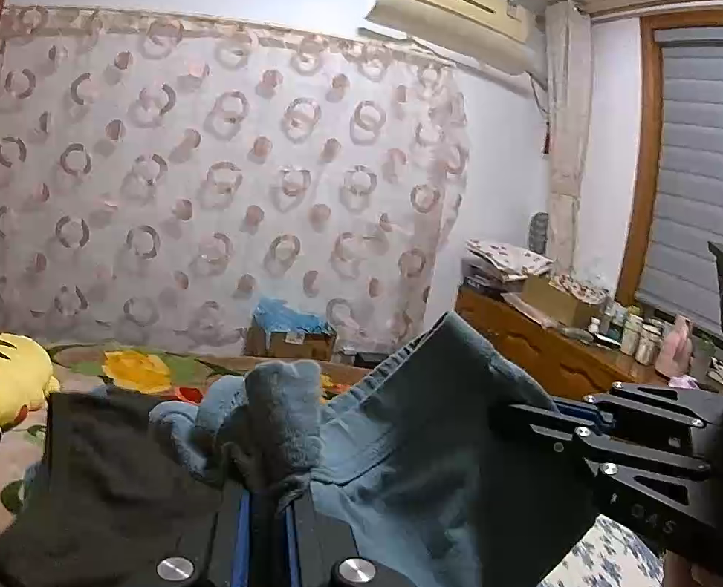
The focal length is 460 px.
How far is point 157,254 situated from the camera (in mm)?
1825

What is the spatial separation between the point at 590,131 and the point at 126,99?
220.7 cm

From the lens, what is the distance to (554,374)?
5.724 ft

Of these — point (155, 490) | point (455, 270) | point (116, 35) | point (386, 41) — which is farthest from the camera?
point (455, 270)

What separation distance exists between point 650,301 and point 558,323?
0.51m

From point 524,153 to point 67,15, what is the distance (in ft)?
7.74

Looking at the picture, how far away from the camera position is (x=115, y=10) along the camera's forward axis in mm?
1516

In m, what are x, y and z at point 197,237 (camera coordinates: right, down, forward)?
(-0.690, -0.253, 1.876)

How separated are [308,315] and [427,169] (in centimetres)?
91.7

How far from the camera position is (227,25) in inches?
67.55

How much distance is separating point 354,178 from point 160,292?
1005 millimetres

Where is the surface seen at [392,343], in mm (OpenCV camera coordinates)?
(157, 247, 2284)

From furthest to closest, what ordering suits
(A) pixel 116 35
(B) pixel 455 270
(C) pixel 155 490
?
(B) pixel 455 270, (A) pixel 116 35, (C) pixel 155 490

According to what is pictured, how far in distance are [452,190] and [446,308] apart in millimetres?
614

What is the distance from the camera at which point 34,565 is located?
0.424 ft

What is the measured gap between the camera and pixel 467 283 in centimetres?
240.3

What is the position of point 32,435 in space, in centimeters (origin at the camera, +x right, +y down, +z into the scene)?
(-61.4, 25.2, 67.1)

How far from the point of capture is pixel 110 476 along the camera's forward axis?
224 mm

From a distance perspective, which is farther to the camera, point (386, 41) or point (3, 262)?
point (386, 41)

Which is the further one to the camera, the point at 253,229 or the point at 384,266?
the point at 384,266

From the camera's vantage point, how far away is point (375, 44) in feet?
6.46

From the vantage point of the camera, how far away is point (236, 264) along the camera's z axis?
6.455 ft

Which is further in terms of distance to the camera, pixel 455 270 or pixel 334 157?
pixel 455 270
